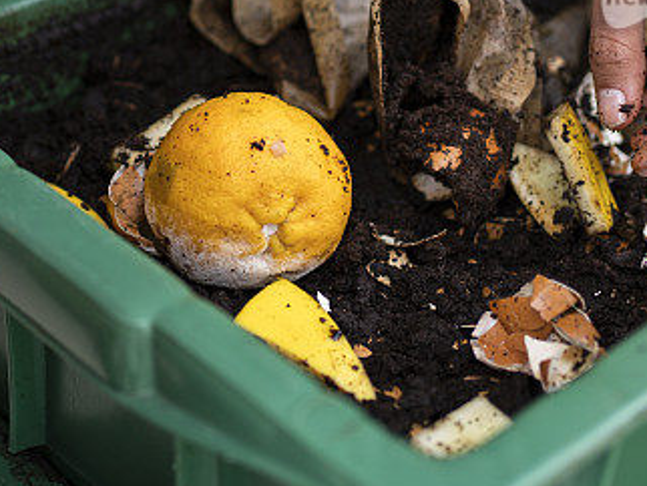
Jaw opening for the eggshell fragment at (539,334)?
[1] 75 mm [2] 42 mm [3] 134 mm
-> 2
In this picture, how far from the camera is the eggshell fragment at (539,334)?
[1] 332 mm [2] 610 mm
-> 2
